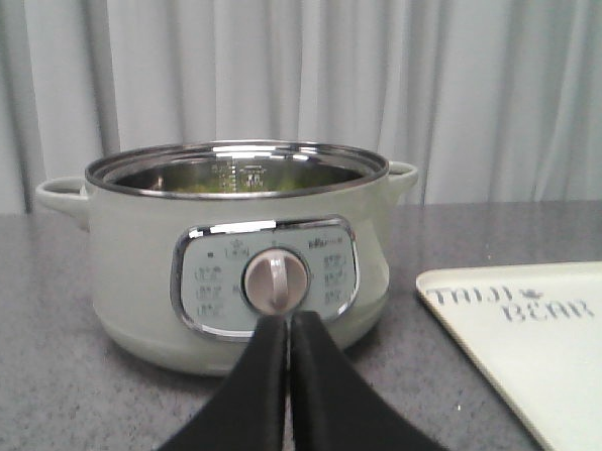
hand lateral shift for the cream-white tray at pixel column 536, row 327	Right by 21.1 cm.
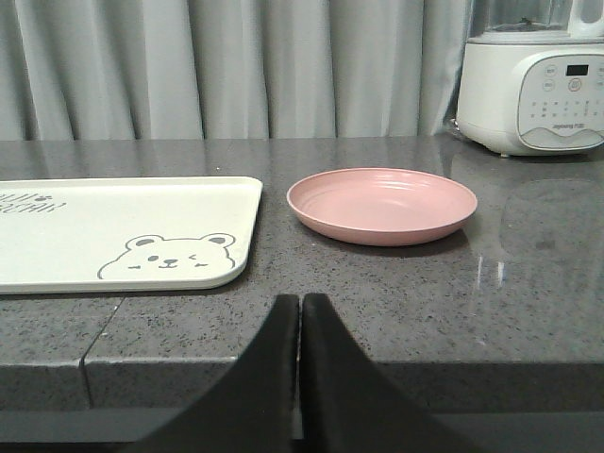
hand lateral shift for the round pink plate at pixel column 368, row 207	Right by 7.9 cm.
